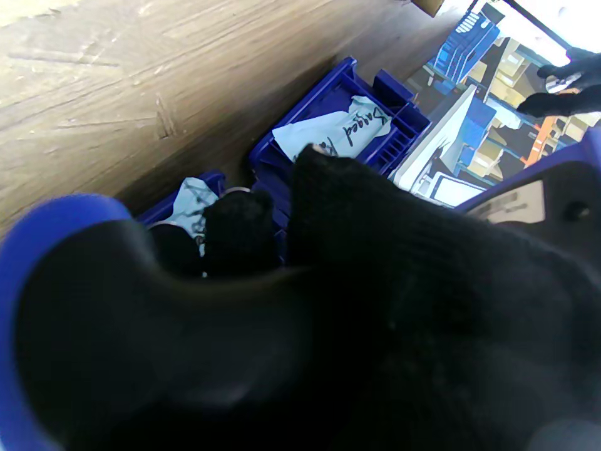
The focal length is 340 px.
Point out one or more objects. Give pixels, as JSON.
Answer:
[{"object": "scanner", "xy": [580, 207]}]

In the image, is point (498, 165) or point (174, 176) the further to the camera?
point (498, 165)

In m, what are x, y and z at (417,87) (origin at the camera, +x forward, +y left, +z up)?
(0.963, -0.331, 0.390)

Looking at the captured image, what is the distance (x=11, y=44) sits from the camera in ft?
0.475

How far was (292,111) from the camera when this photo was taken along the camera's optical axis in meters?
0.408

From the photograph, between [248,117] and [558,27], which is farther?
[558,27]

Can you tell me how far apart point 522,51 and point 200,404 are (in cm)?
140.5

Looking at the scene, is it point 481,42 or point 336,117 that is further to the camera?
point 481,42

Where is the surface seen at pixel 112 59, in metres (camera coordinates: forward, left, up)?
(0.188, 0.105, 0.093)

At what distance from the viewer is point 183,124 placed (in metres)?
0.279

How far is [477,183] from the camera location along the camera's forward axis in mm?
857

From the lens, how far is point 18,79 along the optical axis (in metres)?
0.157

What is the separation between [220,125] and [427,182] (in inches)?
24.96

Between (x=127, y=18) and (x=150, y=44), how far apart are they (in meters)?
0.023

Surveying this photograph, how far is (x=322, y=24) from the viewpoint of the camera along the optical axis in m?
0.344

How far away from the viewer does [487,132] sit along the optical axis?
3.107 feet

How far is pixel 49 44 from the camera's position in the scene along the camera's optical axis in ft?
0.515

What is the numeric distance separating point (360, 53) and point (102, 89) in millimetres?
394
